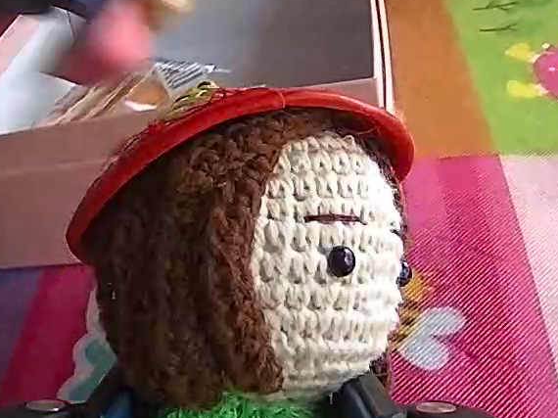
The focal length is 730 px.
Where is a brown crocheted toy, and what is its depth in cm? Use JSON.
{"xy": [240, 234], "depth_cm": 10.4}
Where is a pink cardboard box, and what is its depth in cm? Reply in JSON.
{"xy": [7, 181], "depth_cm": 28.3}
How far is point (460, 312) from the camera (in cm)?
23.9
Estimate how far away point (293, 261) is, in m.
0.105
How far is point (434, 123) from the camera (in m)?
0.330
